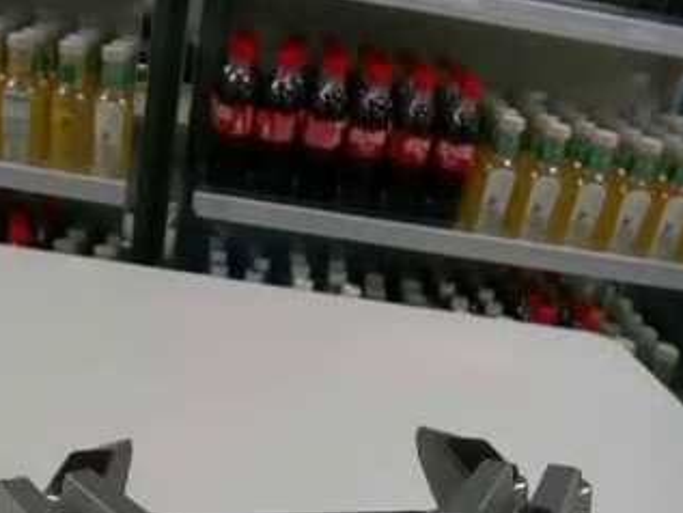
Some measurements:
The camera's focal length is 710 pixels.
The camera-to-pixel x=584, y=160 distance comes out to 46.5 inches.
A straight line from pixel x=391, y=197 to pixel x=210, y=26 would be 15.3 inches long.
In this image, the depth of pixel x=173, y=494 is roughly 14.1 inches.
